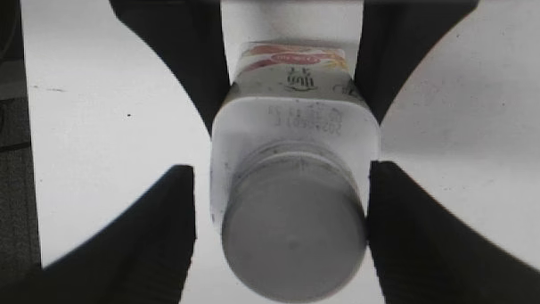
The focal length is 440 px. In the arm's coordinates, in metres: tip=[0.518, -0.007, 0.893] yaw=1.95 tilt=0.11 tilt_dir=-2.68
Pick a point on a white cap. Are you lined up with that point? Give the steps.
White cap: pixel (294, 237)
Going straight down, the gripper lands at: (283, 196)
Gap right in the image: about 0.002 m
Gap up in the image: about -0.007 m
Image right, in the arm's axes = (cos(yaw), sin(yaw)) = (cos(1.95), sin(1.95)) = (-0.370, 0.929)
Image up, in the arm's axes = (-sin(yaw), cos(yaw)) = (-0.929, -0.370)
Move = gap right * image right + gap up * image up = 0.002 * (-0.370, 0.929) + (-0.007) * (-0.929, -0.370) = (0.006, 0.004) m
New position = tip + move = (0.518, -0.007) + (0.006, 0.004) = (0.524, -0.003) m
Distance to move = sqrt(0.006^2 + 0.004^2) = 0.007 m
Lined up (within 0.02 m)? 0.007 < 0.02, so yes
